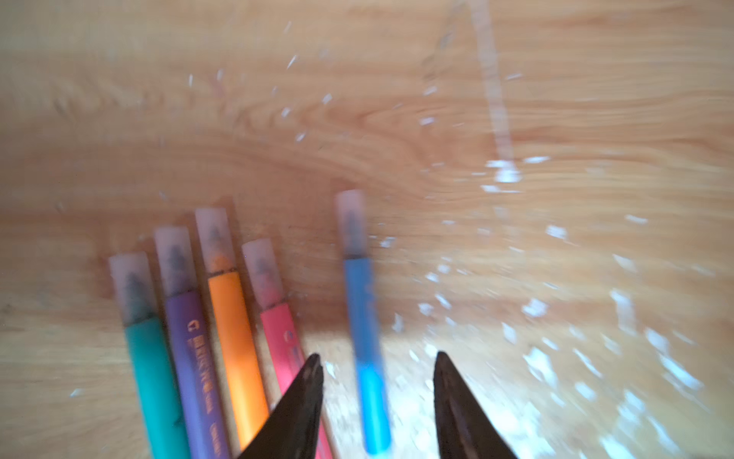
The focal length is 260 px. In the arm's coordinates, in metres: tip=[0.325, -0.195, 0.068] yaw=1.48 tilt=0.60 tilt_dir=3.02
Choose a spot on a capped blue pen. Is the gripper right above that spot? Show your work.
Capped blue pen: at (360, 303)
Going straight down, the gripper lands at: (368, 334)
Offset right in the image ≈ -0.004 m
Offset up in the image ≈ 0.016 m
Image right, in the arm's axes = (cos(yaw), sin(yaw)) = (cos(1.48), sin(1.48)) = (0.091, 0.996)
Image up, in the arm's axes = (-sin(yaw), cos(yaw)) = (-0.996, 0.091)
Move = offset right * image right + offset up * image up = -0.004 * (0.091, 0.996) + 0.016 * (-0.996, 0.091) = (-0.016, -0.003) m
Goal = tip + move = (0.325, -0.195) + (-0.016, -0.003) = (0.309, -0.198) m
Distance to move = sqrt((-0.016)^2 + (-0.003)^2) = 0.016 m
Lined up (within 0.02 m)? 0.016 < 0.02, so yes
